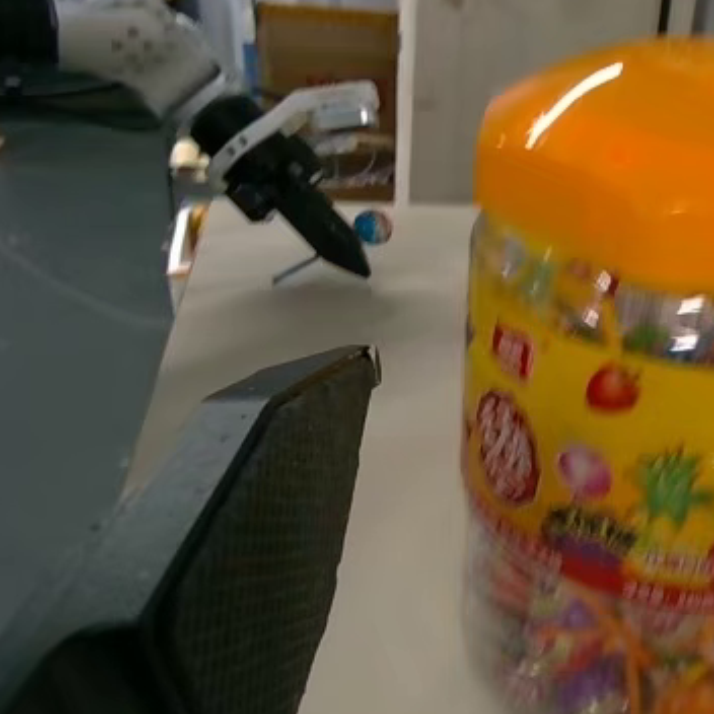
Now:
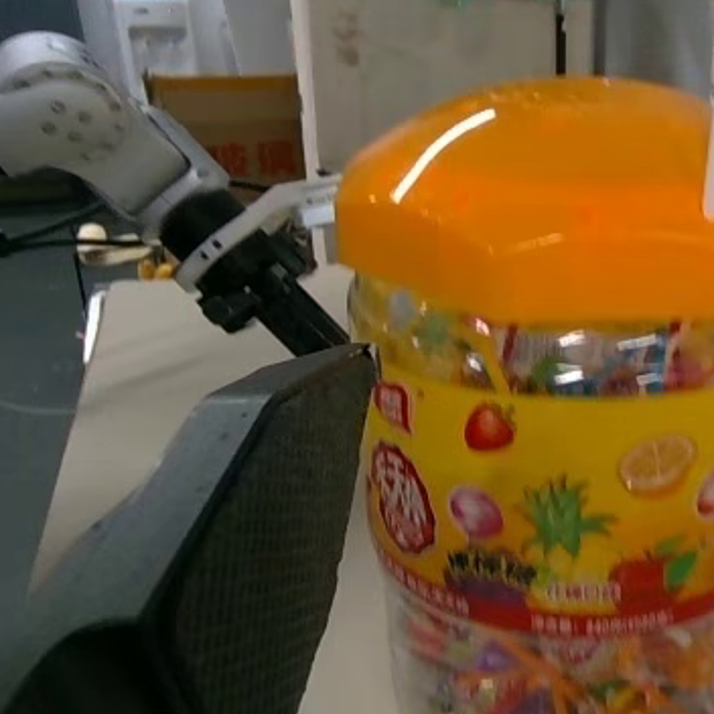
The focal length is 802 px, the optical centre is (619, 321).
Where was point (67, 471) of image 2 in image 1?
[164, 377]
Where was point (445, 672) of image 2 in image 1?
[520, 623]
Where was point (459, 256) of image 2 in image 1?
[607, 212]
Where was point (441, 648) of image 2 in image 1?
[523, 599]
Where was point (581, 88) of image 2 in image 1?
out of view
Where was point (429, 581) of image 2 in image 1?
[525, 532]
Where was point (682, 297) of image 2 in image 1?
out of view
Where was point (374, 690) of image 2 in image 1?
[443, 628]
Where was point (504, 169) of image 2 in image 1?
[660, 128]
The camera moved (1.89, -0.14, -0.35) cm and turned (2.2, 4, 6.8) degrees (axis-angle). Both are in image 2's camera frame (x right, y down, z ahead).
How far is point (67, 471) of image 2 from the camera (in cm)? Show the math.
Same point in image 1: (164, 377)
Lens distortion: too large to triangulate
Estimated depth ≈ 39.5 cm
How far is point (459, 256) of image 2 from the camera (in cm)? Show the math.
Same point in image 1: (607, 212)
Lens distortion: small
With the camera's turn undone = (607, 212) rotated by (-2.2, -4, -6.8) degrees = (540, 248)
Parallax in x = 540 - 459 = 81 px
Pixels from centre = 540 - 619 = -79 px
Depth = (focal length × move right - pixels from centre × move ahead) / parallax = (802 × 1.89 - (-79) × (-0.35)) / 81 = (1515.78 - 27.65) / 81 = 1488.13 / 81 = 18.4 cm
